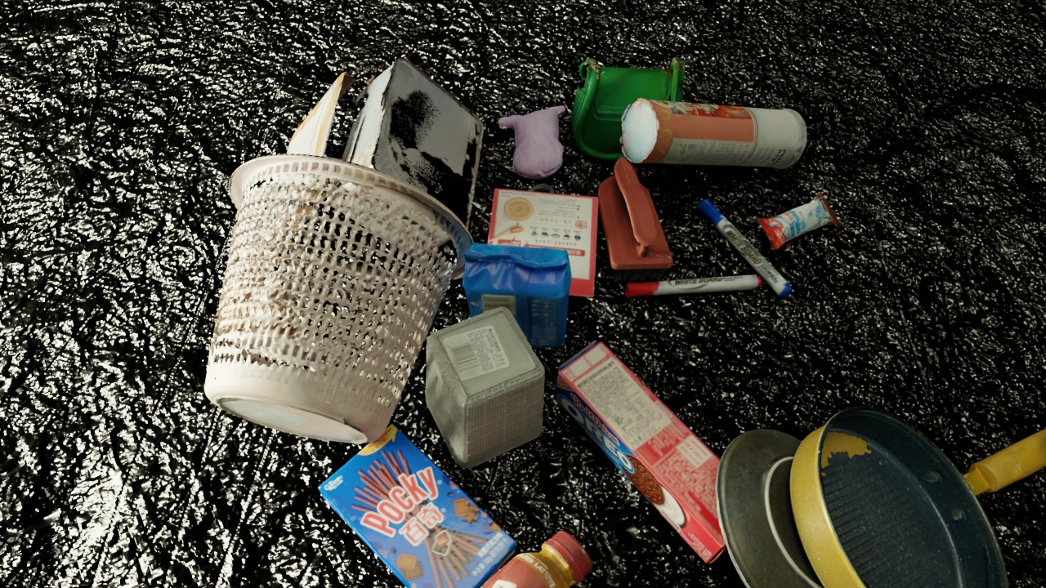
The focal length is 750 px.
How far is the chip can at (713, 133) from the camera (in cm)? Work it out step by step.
Opposite edges: (621, 130), (807, 137)
Actual size across the line of sight ≈ 21.1 cm
Apparent size = √((807 - 621)² + (137 - 130)²) = 186 px
Depth = focal length · actual size / apparent size = 750 · 21.1 / 186 = 85.1 cm
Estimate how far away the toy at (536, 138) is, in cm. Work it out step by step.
Opposite edges: (536, 110), (535, 180)
Actual size across the line of sight ≈ 8.3 cm
Apparent size = √((536 - 535)² + (180 - 110)²) = 70 px
Depth = focal length · actual size / apparent size = 750 · 8.3 / 70 = 88.9 cm
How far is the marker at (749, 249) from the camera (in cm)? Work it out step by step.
Opposite edges: (701, 201), (788, 294)
Actual size across the line of sight ≈ 14.1 cm
Apparent size = √((788 - 701)² + (294 - 201)²) = 127 px
Depth = focal length · actual size / apparent size = 750 · 14.1 / 127 = 83.3 cm
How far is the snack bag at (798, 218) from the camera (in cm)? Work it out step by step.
Opposite edges: (766, 234), (831, 209)
Actual size across the line of sight ≈ 8.0 cm
Apparent size = √((831 - 766)² + (234 - 209)²) = 70 px
Depth = focal length · actual size / apparent size = 750 · 8.0 / 70 = 85.7 cm
